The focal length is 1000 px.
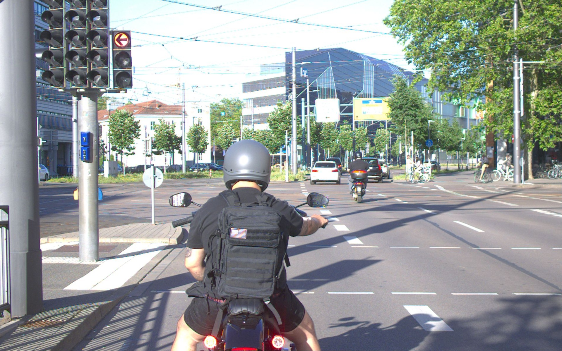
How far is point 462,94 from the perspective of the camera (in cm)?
6854

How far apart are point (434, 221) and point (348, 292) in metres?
12.6

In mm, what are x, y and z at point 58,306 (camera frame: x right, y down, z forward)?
(-2111, 1282, 9602)

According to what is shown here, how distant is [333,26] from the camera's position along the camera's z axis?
30828 millimetres

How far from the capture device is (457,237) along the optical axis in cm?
1972

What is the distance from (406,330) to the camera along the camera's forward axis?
353 inches

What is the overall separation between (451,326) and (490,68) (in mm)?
57275

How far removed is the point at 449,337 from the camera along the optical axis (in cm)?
861

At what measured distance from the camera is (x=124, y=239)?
56.1 ft

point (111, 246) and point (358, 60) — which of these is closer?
point (111, 246)

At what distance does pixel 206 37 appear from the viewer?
32727mm

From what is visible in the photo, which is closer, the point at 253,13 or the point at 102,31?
the point at 102,31

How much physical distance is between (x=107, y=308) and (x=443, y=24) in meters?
58.4

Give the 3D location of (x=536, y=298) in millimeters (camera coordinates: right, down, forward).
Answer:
(2847, 1395, 11089)

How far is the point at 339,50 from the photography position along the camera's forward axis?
36.4m

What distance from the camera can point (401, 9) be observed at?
214 feet

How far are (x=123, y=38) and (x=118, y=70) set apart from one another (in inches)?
17.4

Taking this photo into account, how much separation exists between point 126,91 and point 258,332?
9.60 meters

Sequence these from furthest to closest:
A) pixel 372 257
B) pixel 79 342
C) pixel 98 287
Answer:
1. pixel 372 257
2. pixel 98 287
3. pixel 79 342

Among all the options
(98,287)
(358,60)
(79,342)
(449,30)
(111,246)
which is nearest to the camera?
(79,342)

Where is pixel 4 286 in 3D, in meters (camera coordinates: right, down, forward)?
(-2.28, 0.95, 8.32)

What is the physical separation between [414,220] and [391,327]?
14.8 metres

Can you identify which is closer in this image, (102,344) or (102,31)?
(102,344)
